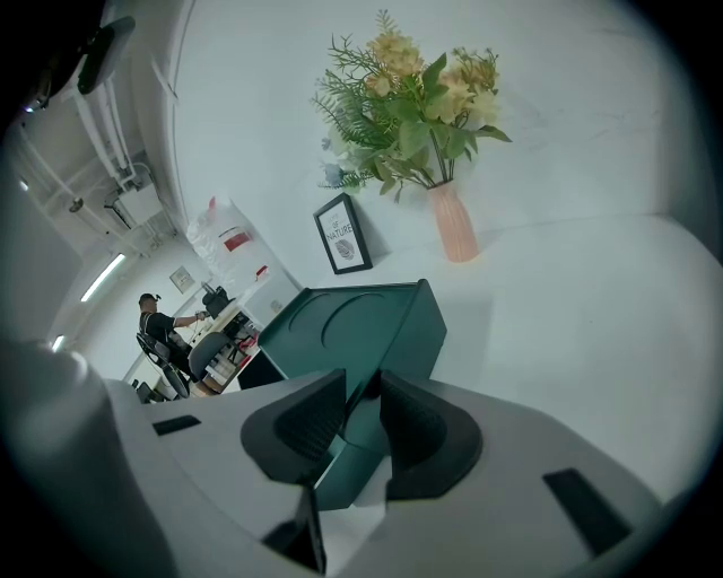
### Need the farther of the point at column 251, row 300 and the point at column 362, row 279 from the camera. Answer in a sentence.
The point at column 251, row 300, it's more distant.

### Based on this photo, what's the distance between the point at column 438, row 228 and the point at column 297, row 405? Measure in inches. Tell me briefly.
~12 inches

### Please tell me the depth of the point at column 389, row 247 as seen from the camera. Measure in inches. Tell me briefly.
Approximately 18 inches.

### The point at column 316, row 136 and the point at column 438, row 228: which is further from the camera? Tell me briefly.
the point at column 316, row 136

### Depth of the point at column 393, row 320 from the viewer? Measure in inches. Tell me briefly.
6 inches.

### Estimate the real-world distance between the point at column 316, row 136 and the point at column 362, row 279. Measure in inches. Tell me briefly.
Best guess: 15 inches.

### Is the point at column 297, row 405 less than 4.9 inches away from where the picture was taken?
yes

